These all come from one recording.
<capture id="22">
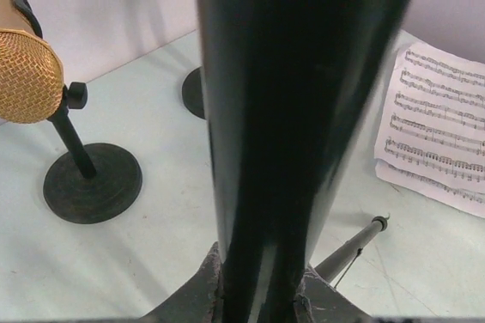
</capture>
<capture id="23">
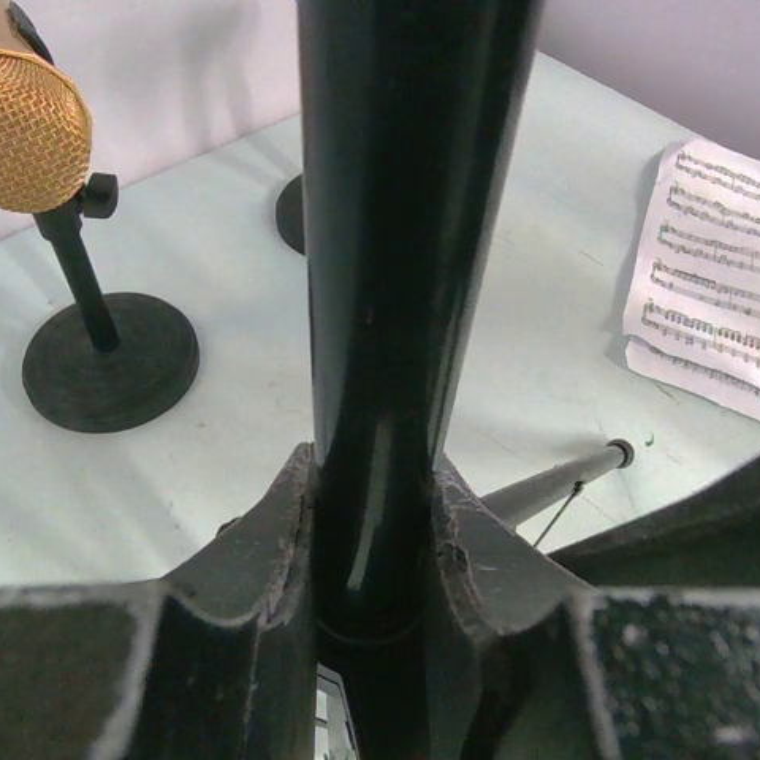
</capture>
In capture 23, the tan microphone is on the left.
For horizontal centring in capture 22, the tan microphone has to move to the right.
